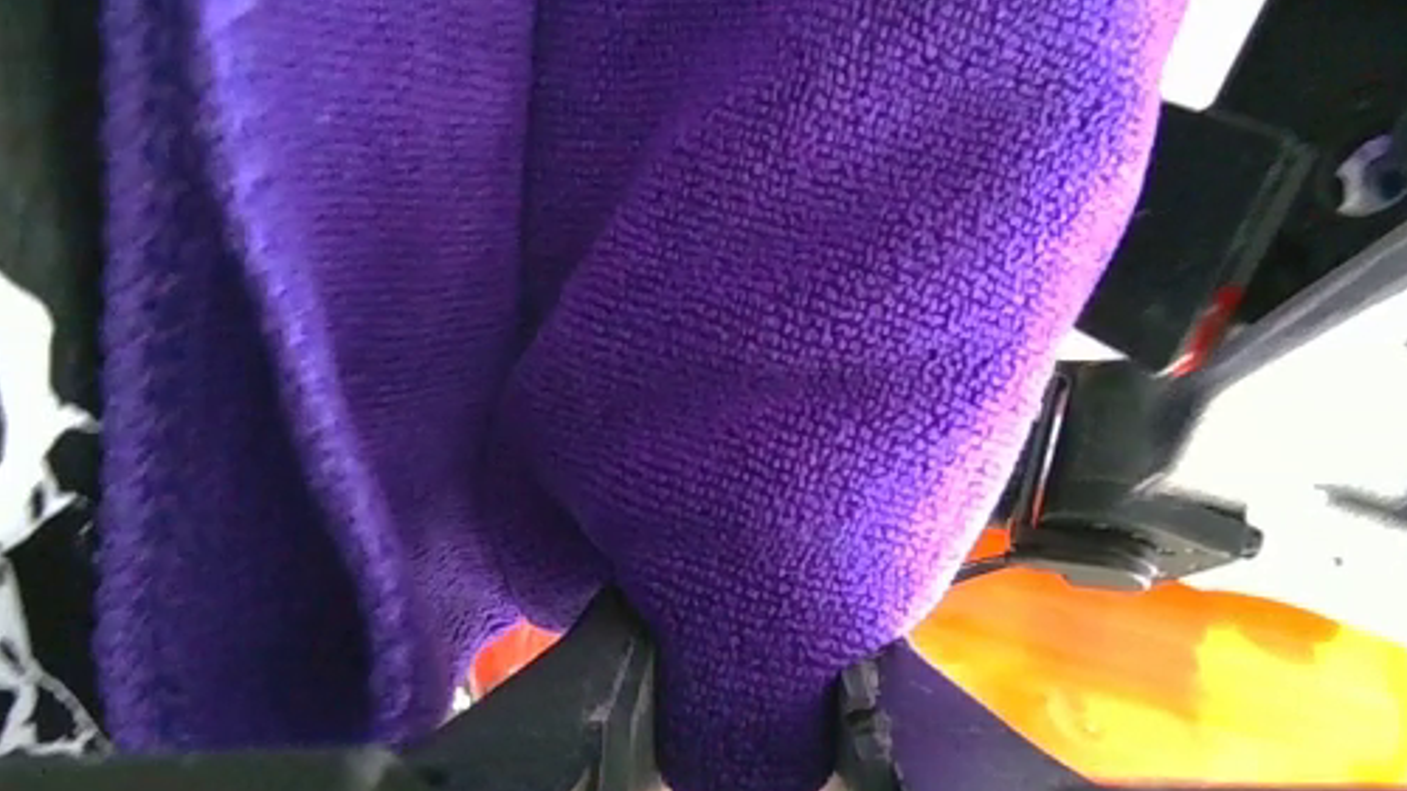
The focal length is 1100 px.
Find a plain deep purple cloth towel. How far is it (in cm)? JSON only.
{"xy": [628, 150], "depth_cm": 11.5}
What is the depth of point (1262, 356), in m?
0.123
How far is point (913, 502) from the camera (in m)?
0.104
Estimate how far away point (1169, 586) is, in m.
0.809
